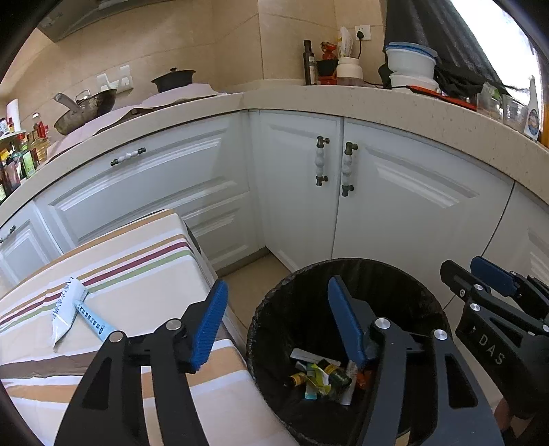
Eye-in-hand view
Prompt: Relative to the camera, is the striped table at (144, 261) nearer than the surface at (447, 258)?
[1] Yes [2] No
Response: 1

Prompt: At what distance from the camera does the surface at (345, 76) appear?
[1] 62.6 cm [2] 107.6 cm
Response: 1

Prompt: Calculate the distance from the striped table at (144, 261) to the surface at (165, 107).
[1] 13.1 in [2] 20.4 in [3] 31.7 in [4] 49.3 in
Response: 2

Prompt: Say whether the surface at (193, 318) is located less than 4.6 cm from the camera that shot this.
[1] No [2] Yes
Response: 1

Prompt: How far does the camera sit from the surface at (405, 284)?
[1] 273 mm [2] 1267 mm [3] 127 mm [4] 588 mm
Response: 1

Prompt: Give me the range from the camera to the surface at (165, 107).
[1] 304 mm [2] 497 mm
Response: 2

